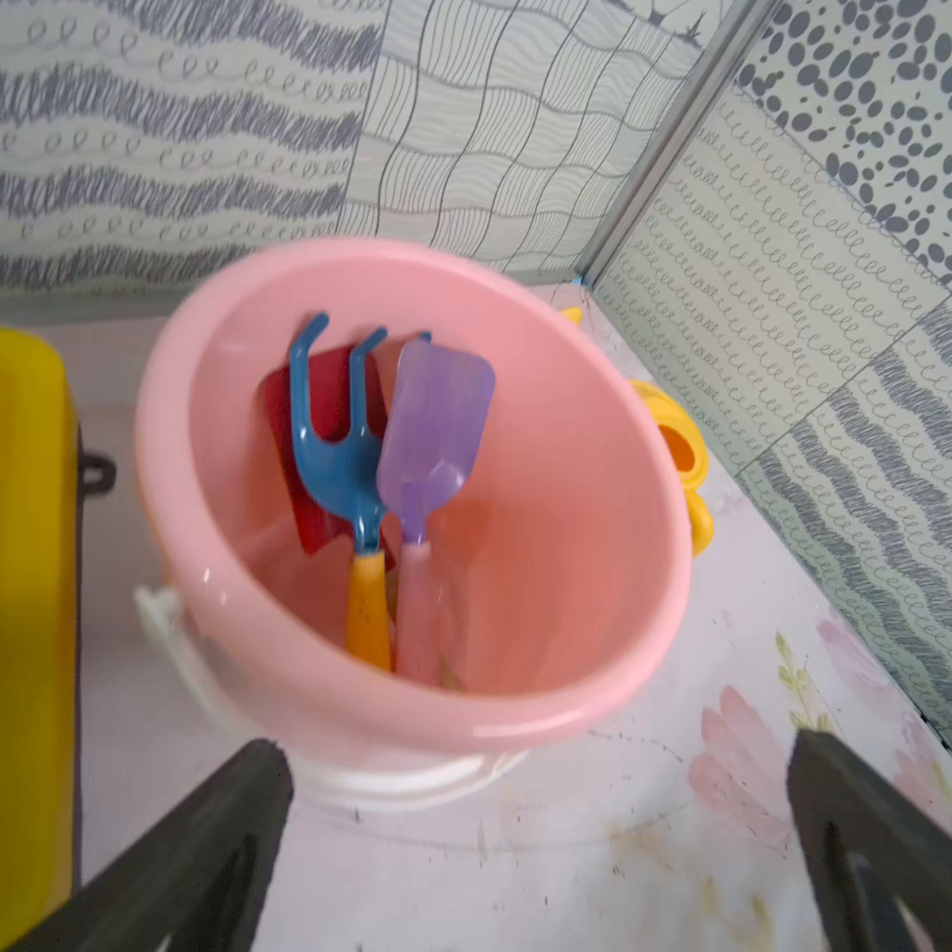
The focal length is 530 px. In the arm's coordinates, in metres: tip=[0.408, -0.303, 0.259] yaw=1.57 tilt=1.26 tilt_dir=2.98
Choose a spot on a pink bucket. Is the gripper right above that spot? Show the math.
Pink bucket: at (447, 717)
Going straight down, the gripper lands at: (325, 911)
Offset right in the picture ≈ -0.002 m
Offset up in the picture ≈ 0.025 m
Picture right, in the arm's axes = (cos(yaw), sin(yaw)) = (cos(1.57), sin(1.57)) = (0.001, 1.000)
Picture up, in the arm's axes = (-sin(yaw), cos(yaw)) = (-1.000, 0.001)
Move = offset right * picture right + offset up * picture up = -0.002 * (0.001, 1.000) + 0.025 * (-1.000, 0.001) = (-0.025, -0.002) m
Goal = tip + move = (0.408, -0.303) + (-0.025, -0.002) = (0.383, -0.305) m
Distance to move = sqrt((-0.025)^2 + (-0.002)^2) = 0.025 m
Lined up (within 0.02 m)? 0.025 >= 0.02, so no
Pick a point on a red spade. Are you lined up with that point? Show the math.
Red spade: at (322, 388)
Going straight down, the gripper lands at: (325, 911)
Offset right in the picture ≈ -0.068 m
Offset up in the picture ≈ 0.174 m
Picture right, in the arm's axes = (cos(yaw), sin(yaw)) = (cos(1.57), sin(1.57)) = (0.001, 1.000)
Picture up, in the arm's axes = (-sin(yaw), cos(yaw)) = (-1.000, 0.001)
Move = offset right * picture right + offset up * picture up = -0.068 * (0.001, 1.000) + 0.174 * (-1.000, 0.001) = (-0.174, -0.068) m
Goal = tip + move = (0.408, -0.303) + (-0.174, -0.068) = (0.234, -0.371) m
Distance to move = sqrt((-0.174)^2 + (-0.068)^2) = 0.187 m
Lined up (within 0.02 m)? 0.187 >= 0.02, so no
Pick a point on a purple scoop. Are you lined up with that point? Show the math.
Purple scoop: at (437, 412)
Going straight down, the gripper lands at: (325, 911)
Offset right in the picture ≈ -0.012 m (measured in the arm's xy plane; from this camera angle, the point appears right of the landing spot)
Offset up in the picture ≈ 0.182 m
Picture right, in the arm's axes = (cos(yaw), sin(yaw)) = (cos(1.57), sin(1.57)) = (0.001, 1.000)
Picture up, in the arm's axes = (-sin(yaw), cos(yaw)) = (-1.000, 0.001)
Move = offset right * picture right + offset up * picture up = -0.012 * (0.001, 1.000) + 0.182 * (-1.000, 0.001) = (-0.182, -0.012) m
Goal = tip + move = (0.408, -0.303) + (-0.182, -0.012) = (0.226, -0.315) m
Distance to move = sqrt((-0.182)^2 + (-0.012)^2) = 0.182 m
Lined up (within 0.02 m)? 0.182 >= 0.02, so no
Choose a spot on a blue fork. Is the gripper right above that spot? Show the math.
Blue fork: at (339, 454)
Going straight down, the gripper lands at: (325, 911)
Offset right in the picture ≈ -0.052 m (measured in the arm's xy plane; from this camera angle, the point appears right of the landing spot)
Offset up in the picture ≈ 0.153 m
Picture right, in the arm's axes = (cos(yaw), sin(yaw)) = (cos(1.57), sin(1.57)) = (0.001, 1.000)
Picture up, in the arm's axes = (-sin(yaw), cos(yaw)) = (-1.000, 0.001)
Move = offset right * picture right + offset up * picture up = -0.052 * (0.001, 1.000) + 0.153 * (-1.000, 0.001) = (-0.153, -0.052) m
Goal = tip + move = (0.408, -0.303) + (-0.153, -0.052) = (0.255, -0.355) m
Distance to move = sqrt((-0.153)^2 + (-0.052)^2) = 0.162 m
Lined up (within 0.02 m)? 0.162 >= 0.02, so no
